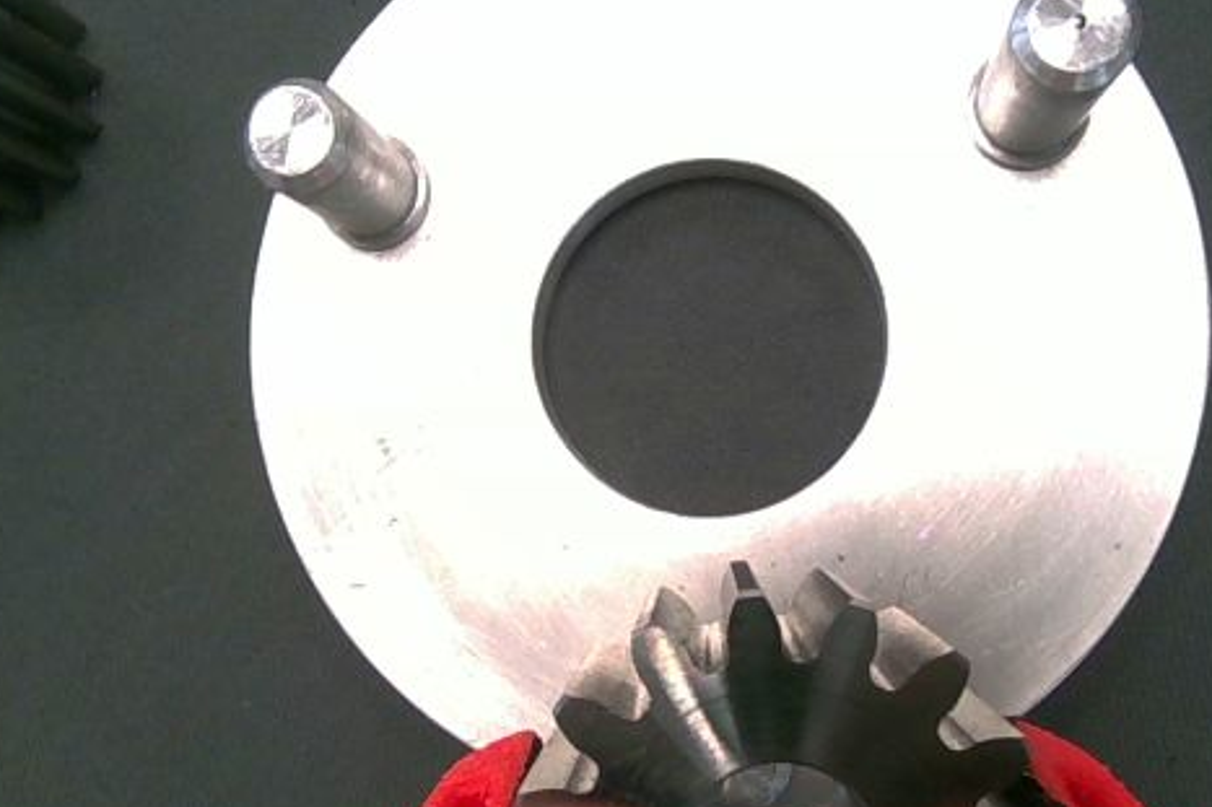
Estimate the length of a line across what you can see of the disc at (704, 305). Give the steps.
Real size ≈ 13.5 cm
Edge pixels: (251, 331), (1204, 277)
Size in the image = √((1204 − 251)² + (331 − 277)²) = 955 px
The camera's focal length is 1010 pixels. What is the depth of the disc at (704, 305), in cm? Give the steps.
Depth = focal length × real size ÷ size in the image = 1010 × 13.5 ÷ 955 = 14.3 cm
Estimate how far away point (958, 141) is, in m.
0.137
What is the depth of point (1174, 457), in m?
0.136
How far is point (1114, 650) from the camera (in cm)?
14.2
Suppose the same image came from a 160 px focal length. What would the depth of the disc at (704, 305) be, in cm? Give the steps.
Depth = focal length × real size ÷ size in the image = 160 × 13.5 ÷ 955 = 2.3 cm
